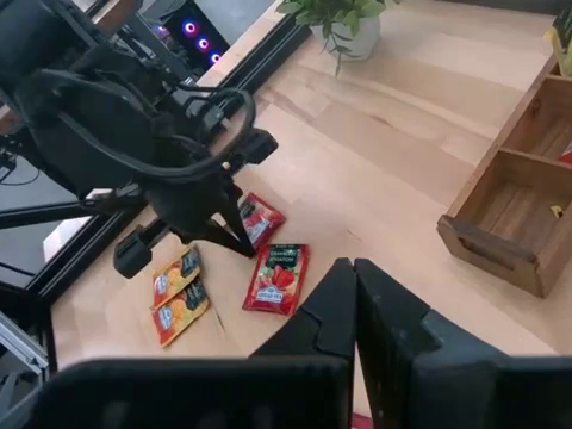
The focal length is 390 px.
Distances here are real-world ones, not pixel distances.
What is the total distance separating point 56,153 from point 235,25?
3.108m

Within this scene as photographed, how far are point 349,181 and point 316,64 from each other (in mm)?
246

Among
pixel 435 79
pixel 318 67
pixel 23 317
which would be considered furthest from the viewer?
pixel 23 317

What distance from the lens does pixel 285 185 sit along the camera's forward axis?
1.575 feet

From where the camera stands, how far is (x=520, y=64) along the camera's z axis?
1.218ft

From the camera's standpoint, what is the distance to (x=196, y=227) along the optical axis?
0.349 m

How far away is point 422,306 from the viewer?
0.074m

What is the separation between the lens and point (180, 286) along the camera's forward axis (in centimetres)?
48.2

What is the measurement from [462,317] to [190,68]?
8.989ft

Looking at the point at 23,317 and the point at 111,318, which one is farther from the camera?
the point at 23,317

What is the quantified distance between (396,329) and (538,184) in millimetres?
285

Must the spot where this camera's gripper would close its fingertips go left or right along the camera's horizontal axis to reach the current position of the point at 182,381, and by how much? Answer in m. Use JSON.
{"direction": "left", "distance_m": 0.030}

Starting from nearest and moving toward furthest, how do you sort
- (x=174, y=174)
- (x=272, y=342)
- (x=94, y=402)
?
(x=94, y=402) → (x=272, y=342) → (x=174, y=174)

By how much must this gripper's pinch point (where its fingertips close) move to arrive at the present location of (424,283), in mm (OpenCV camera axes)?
(97, 40, 211)

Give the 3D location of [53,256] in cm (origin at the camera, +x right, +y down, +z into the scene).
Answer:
(-38.1, 7.0, 67.3)

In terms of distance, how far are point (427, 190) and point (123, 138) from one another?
0.861ft

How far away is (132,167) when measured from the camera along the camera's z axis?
263 millimetres

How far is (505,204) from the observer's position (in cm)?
30.2

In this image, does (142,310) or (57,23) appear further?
(142,310)

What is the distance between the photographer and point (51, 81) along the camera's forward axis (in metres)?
0.245

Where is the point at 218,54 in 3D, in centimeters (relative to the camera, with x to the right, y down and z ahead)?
(-45.9, -111.4, 273.2)

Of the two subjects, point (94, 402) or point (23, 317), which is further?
point (23, 317)

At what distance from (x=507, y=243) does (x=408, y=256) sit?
0.351 feet

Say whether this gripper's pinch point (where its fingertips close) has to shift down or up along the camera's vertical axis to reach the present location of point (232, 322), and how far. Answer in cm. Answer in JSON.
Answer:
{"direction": "down", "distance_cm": 9.6}

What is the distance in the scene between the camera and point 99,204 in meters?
0.612

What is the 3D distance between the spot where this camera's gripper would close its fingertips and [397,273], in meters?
0.245

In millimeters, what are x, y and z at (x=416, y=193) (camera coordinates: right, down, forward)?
(128, -20, 367)
